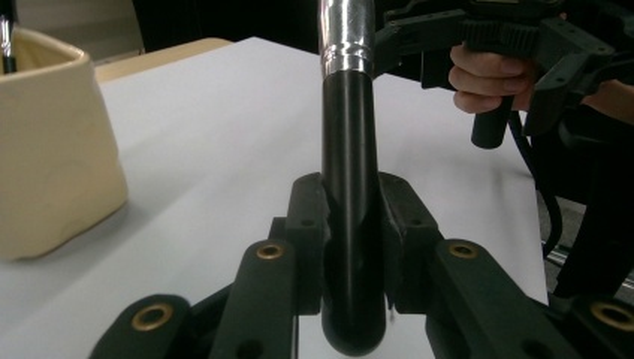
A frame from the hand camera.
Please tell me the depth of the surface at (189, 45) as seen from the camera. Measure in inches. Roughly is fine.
24 in
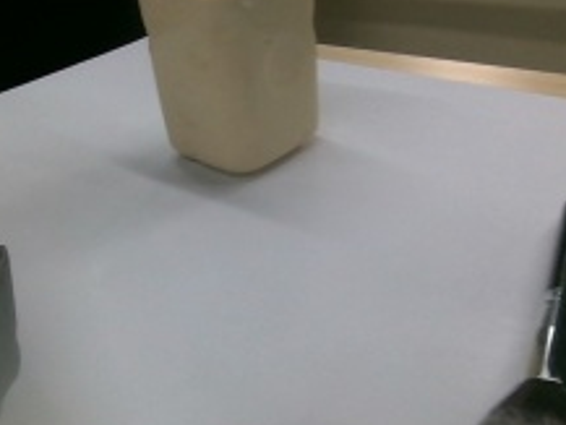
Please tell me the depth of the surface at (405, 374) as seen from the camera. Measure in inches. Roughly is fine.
8 in
